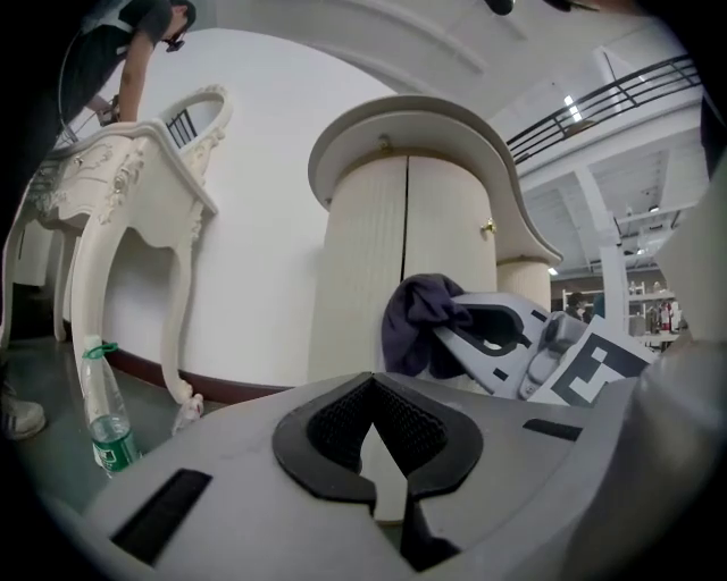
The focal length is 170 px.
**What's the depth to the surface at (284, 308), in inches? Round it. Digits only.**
24

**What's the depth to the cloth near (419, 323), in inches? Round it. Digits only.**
7

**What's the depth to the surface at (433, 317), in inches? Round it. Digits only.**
6

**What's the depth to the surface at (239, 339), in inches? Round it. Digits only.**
21

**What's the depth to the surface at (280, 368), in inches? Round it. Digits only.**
24

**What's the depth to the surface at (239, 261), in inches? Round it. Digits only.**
22

